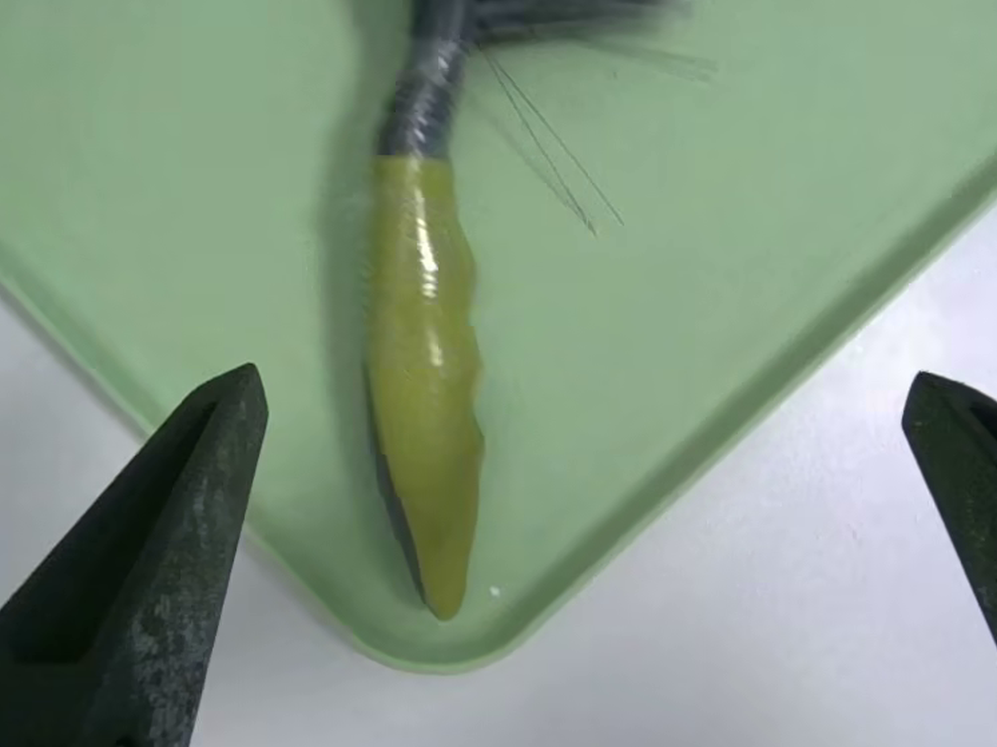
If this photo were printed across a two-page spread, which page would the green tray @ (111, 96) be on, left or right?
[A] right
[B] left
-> B
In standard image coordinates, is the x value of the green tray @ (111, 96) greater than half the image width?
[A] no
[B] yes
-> A
